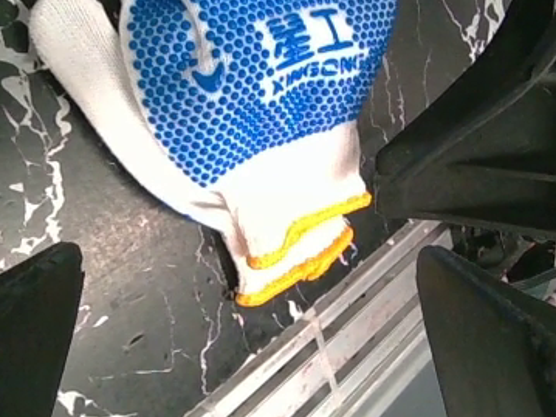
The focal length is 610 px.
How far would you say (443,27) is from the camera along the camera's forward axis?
0.370 meters

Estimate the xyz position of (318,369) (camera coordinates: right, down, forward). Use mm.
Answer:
(21, 86, 329)

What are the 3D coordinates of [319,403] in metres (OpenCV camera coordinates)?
(0.022, 0.105, 0.334)

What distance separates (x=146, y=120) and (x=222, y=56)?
36 mm

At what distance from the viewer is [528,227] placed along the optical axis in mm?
235

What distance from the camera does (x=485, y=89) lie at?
240 millimetres

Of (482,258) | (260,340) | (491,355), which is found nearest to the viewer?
(491,355)

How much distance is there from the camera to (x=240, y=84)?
0.715ft

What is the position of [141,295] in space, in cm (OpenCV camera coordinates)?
(-5.5, 3.5, 24.5)

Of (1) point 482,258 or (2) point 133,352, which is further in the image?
(1) point 482,258

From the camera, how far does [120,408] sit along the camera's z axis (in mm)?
245

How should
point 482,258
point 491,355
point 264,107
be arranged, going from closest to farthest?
point 491,355 < point 264,107 < point 482,258

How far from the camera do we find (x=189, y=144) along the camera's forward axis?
0.734 ft

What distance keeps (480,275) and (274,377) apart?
20.2 centimetres

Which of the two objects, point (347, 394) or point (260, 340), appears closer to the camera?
point (260, 340)

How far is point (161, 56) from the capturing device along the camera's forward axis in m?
0.211

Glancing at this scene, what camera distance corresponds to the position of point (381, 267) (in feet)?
1.174

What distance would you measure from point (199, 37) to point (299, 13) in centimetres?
4.2

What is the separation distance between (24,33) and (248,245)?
4.78 inches

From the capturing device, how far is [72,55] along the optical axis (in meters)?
0.202

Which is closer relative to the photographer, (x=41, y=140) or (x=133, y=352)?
(x=41, y=140)

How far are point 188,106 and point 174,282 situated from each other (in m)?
0.079

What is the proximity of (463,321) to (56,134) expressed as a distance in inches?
6.04
